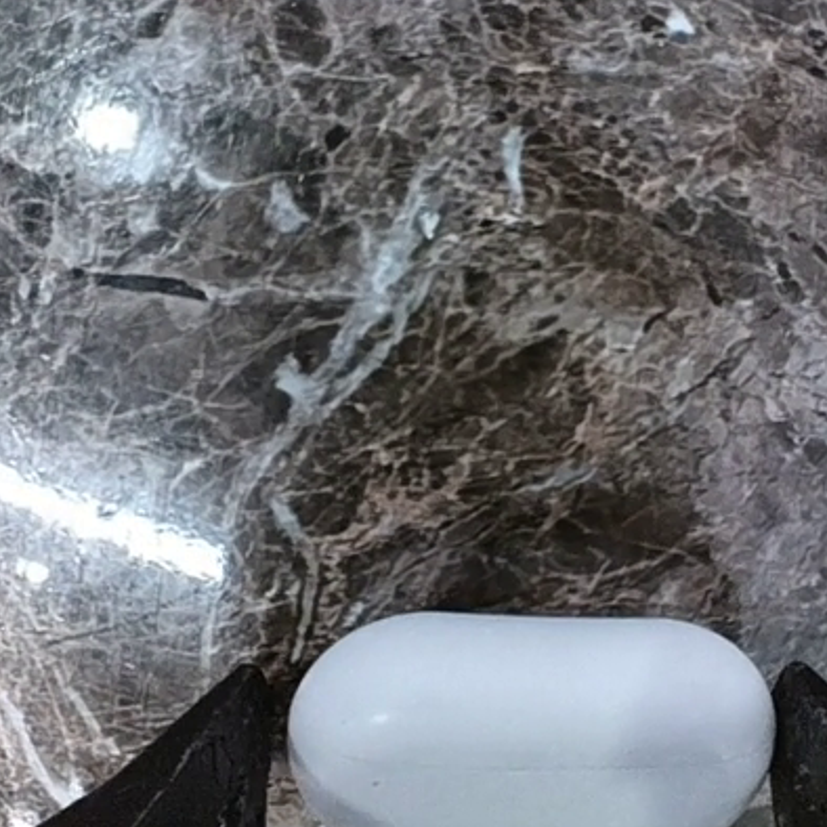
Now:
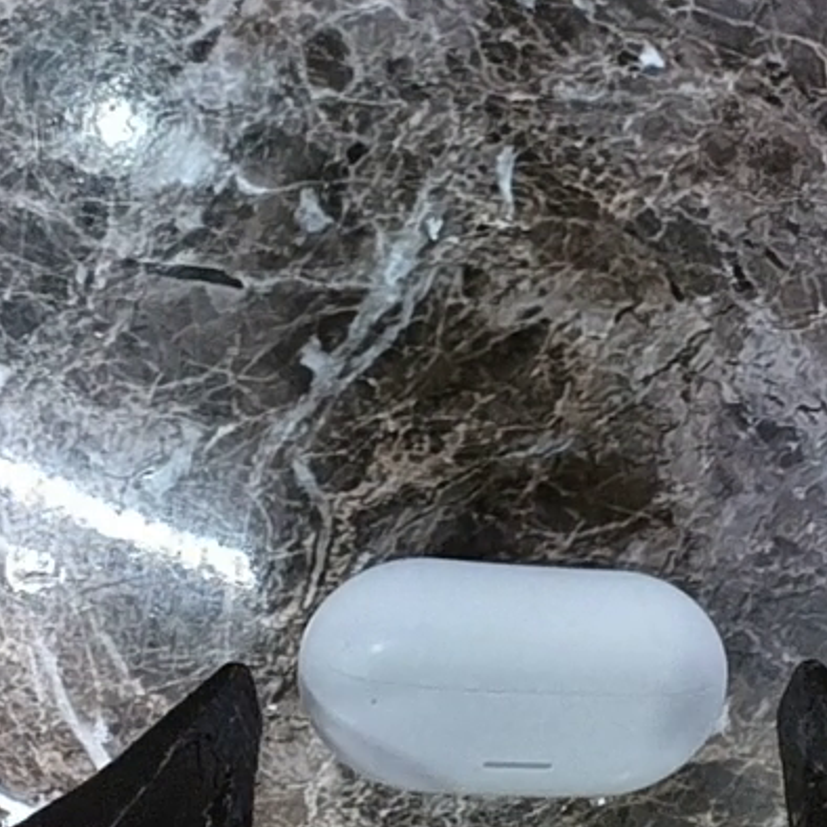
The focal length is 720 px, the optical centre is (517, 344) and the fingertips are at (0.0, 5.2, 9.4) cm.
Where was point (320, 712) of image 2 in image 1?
[313, 788]
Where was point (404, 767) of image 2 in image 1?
out of view
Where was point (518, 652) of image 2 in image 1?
[543, 723]
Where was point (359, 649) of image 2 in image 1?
[356, 724]
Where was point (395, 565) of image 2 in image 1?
[394, 622]
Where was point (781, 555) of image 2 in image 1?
out of view
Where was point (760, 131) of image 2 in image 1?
[804, 107]
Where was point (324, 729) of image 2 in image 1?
[318, 804]
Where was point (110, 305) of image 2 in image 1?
[57, 323]
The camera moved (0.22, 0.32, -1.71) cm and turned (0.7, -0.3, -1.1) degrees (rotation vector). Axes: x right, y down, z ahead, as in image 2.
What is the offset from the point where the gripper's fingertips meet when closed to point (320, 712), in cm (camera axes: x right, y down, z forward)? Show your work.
Match in image 1: (313, 788)
Lens distortion: too large to triangulate
Estimated depth ≈ 9.5 cm
Right of the camera ≈ -2.9 cm
Down from the camera ≈ 5.5 cm
Offset = (right, down, depth) - fingertips = (-2.9, 5.5, 9.5) - (0.0, 5.2, 9.4) = (-2.9, 0.3, 0.1) cm
Is that point where the fingertips would close? maybe
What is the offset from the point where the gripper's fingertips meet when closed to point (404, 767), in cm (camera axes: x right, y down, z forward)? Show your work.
Match in image 1: out of view, so can't triangulate
Estimated depth ≈ 9.3 cm
Right of the camera ≈ -1.7 cm
Down from the camera ≈ 6.3 cm
Offset = (right, down, depth) - fingertips = (-1.7, 6.3, 9.3) - (0.0, 5.2, 9.4) = (-1.7, 1.1, -0.1) cm
Is that point where the fingertips would close? yes
